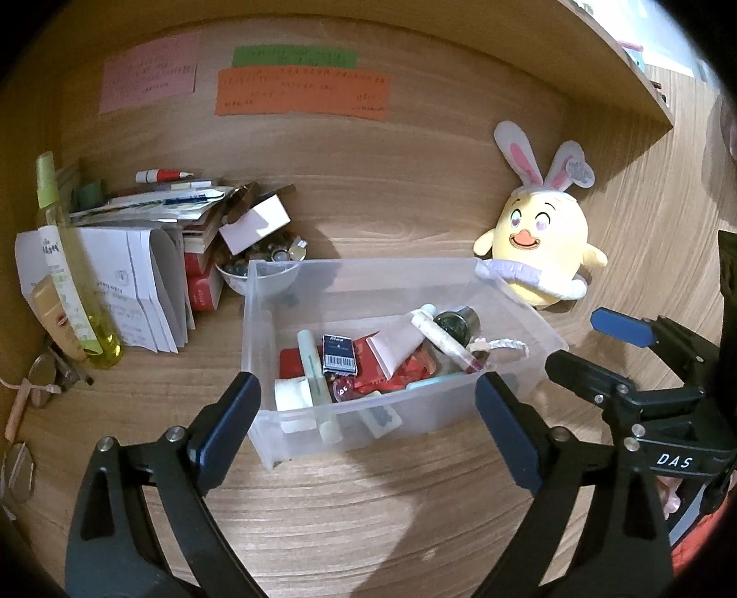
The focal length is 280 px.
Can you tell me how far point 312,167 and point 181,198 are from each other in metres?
0.17

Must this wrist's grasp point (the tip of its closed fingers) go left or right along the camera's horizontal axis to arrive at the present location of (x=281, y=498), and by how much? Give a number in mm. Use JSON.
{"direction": "left", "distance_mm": 59}

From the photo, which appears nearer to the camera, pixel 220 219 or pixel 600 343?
pixel 220 219

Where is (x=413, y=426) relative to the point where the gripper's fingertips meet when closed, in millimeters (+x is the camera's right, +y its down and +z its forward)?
(34, 61, 61)

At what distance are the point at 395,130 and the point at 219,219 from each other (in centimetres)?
24.1

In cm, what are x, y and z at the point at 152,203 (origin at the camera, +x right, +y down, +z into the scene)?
(-20.2, -8.8, 19.9)

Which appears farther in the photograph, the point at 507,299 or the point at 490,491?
the point at 507,299

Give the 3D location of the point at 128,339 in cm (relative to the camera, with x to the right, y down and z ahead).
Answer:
(-25.5, 4.6, 21.8)

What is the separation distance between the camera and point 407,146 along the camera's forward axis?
13.18 inches

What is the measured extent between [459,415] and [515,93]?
1.457ft

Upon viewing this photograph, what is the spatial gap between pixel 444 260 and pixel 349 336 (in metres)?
0.14

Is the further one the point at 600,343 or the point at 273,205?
the point at 600,343

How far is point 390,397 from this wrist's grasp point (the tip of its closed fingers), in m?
0.03

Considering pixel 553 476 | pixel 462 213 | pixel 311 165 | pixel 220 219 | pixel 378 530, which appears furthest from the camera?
pixel 462 213

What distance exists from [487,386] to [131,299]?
276 millimetres

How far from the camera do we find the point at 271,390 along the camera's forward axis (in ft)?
0.64

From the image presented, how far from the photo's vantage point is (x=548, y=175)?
34.2cm

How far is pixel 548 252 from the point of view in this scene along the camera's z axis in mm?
313

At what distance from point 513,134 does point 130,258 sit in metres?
0.48

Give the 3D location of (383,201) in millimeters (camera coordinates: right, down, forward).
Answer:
(21, -131, 373)

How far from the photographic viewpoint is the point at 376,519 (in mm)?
148

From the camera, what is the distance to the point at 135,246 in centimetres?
16.4

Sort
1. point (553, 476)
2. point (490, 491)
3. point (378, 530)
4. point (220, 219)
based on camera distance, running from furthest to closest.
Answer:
point (220, 219) → point (490, 491) → point (378, 530) → point (553, 476)

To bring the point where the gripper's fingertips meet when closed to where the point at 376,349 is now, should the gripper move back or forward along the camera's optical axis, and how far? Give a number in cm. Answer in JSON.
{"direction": "forward", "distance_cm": 7.3}

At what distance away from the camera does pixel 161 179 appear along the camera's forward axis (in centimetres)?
25.2

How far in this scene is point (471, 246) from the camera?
454 mm

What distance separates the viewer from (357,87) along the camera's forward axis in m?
0.27
